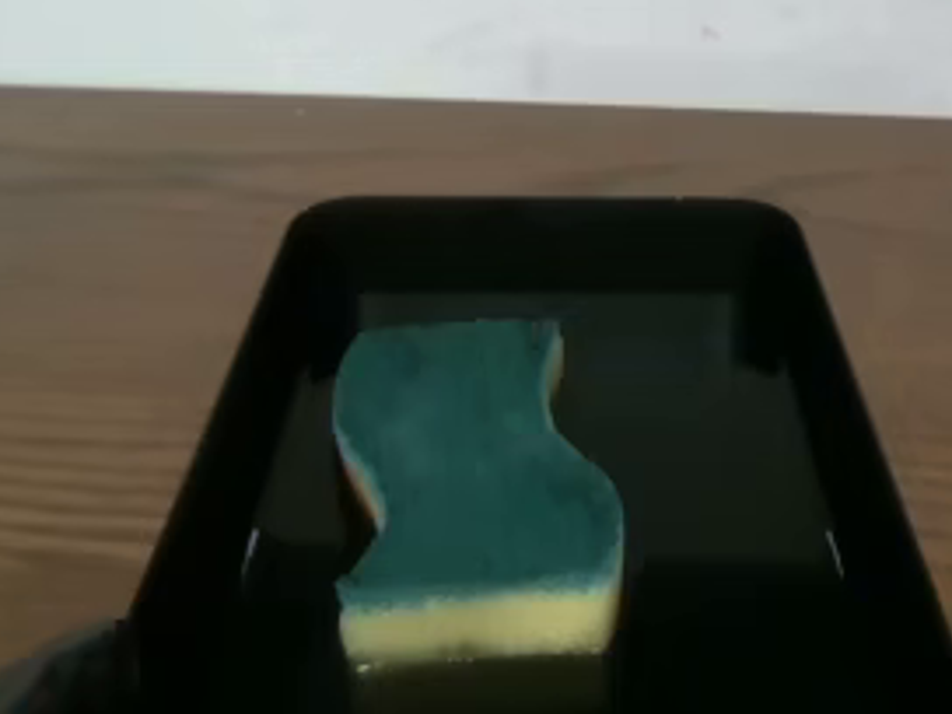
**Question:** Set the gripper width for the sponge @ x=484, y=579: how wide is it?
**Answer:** around 0.070 meters

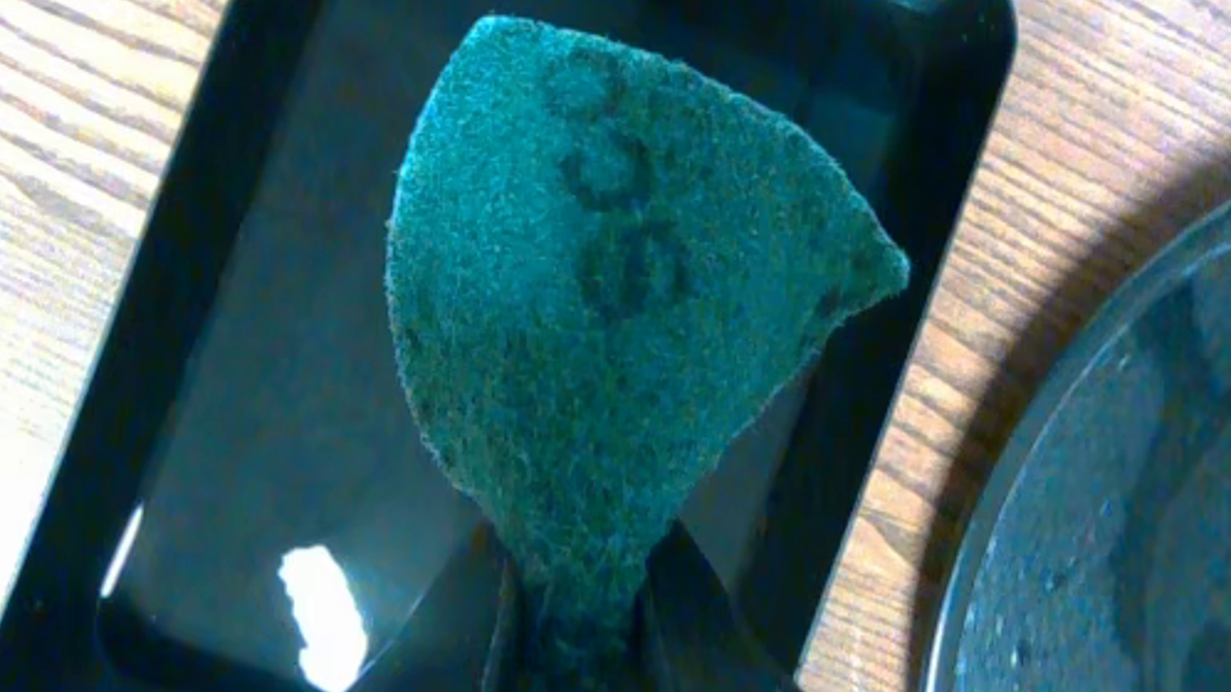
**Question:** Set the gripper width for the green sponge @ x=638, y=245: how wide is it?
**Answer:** around 0.042 meters

